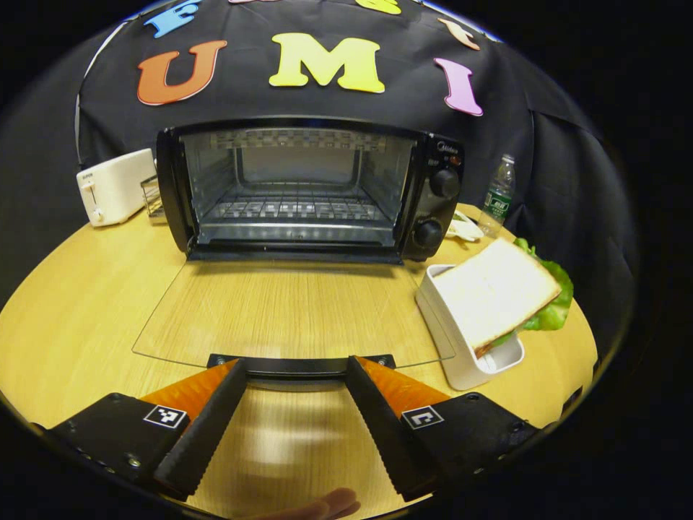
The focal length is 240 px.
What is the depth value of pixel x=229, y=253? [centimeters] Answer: ~24.2 centimeters
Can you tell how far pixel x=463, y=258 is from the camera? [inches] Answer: ~12.9 inches
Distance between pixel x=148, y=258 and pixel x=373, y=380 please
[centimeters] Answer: ~32.4 centimeters
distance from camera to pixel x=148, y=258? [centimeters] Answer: ~23.3 centimeters
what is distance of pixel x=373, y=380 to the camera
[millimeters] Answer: ~110 millimeters
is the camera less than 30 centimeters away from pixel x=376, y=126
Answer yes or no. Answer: yes
